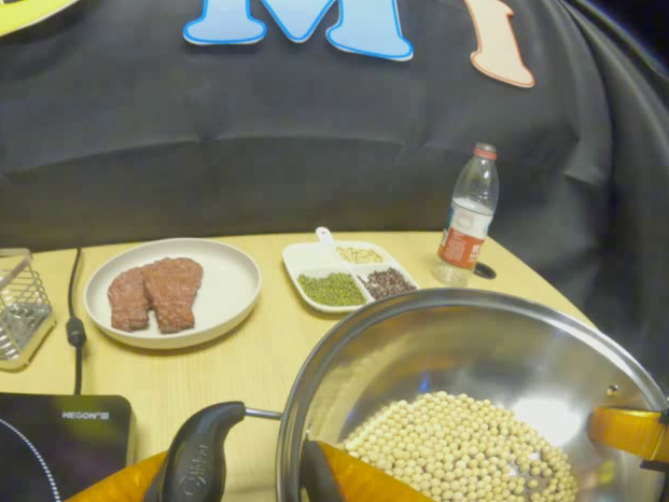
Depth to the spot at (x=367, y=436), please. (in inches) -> Around 7.3 inches.
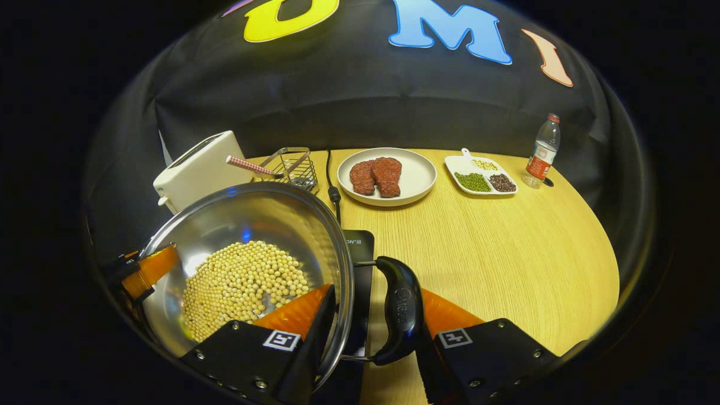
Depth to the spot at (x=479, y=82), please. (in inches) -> Around 13.1 inches.
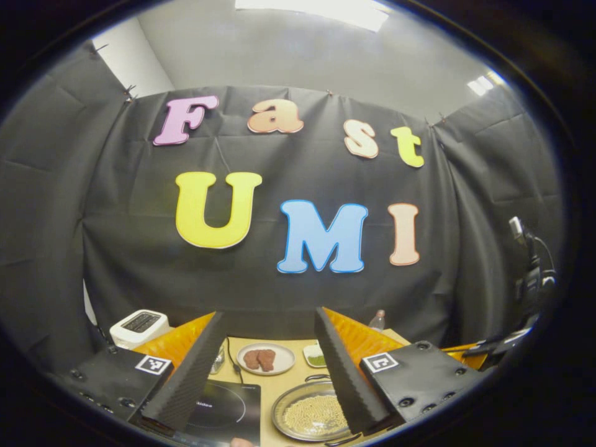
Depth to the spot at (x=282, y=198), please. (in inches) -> Around 26.2 inches.
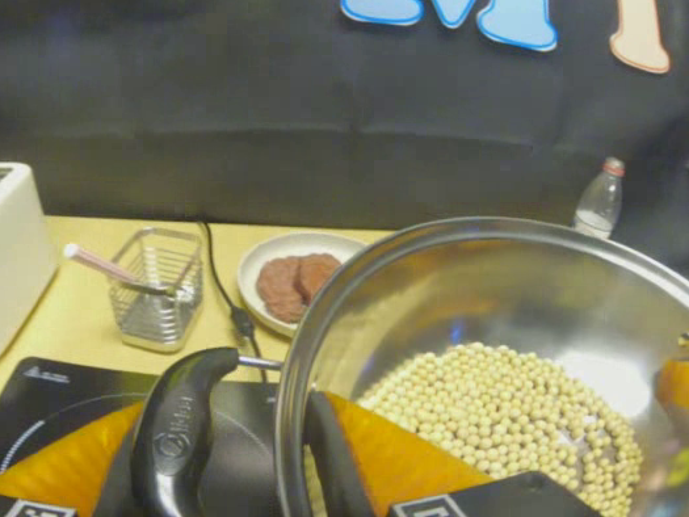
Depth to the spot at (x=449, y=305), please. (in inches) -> Around 8.8 inches.
